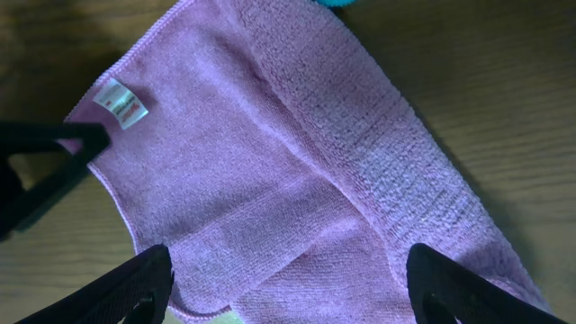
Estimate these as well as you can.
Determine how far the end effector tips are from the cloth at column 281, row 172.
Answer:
It measures 10.4cm.
